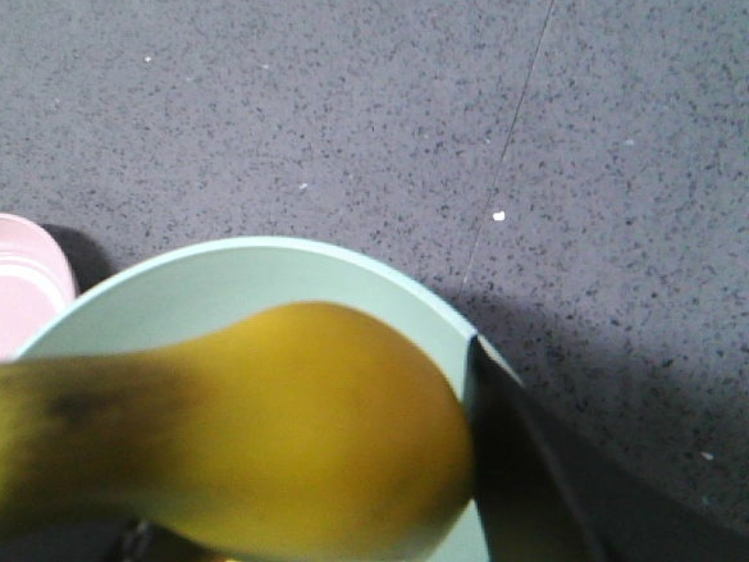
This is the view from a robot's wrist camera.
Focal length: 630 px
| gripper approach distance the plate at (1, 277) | 0.232 metres |
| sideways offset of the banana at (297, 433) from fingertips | left by 0.007 metres |
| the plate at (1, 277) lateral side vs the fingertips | left |
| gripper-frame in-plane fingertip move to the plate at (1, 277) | left by 0.195 metres, down by 0.076 metres |
